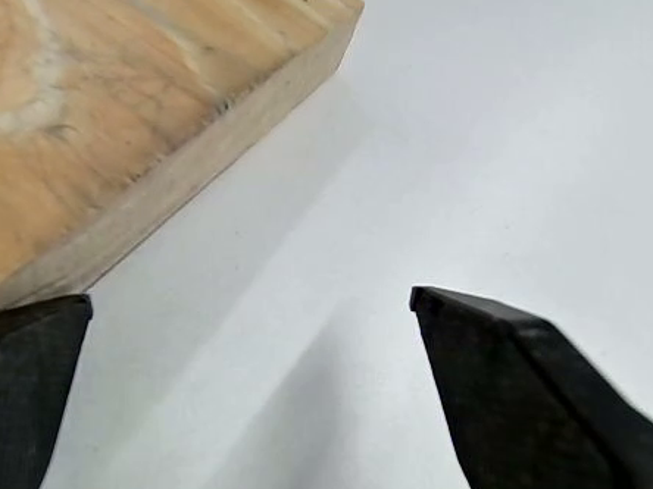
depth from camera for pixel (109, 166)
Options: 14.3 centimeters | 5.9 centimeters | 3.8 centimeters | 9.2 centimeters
9.2 centimeters
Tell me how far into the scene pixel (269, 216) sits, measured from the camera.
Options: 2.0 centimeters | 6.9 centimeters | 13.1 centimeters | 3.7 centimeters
13.1 centimeters
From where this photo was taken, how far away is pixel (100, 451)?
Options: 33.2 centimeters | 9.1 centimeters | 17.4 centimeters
9.1 centimeters
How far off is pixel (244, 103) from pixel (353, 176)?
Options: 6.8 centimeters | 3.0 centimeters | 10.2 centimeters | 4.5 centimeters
4.5 centimeters
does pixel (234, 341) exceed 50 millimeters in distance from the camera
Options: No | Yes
Yes
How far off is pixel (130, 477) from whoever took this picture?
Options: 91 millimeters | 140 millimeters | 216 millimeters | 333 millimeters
91 millimeters
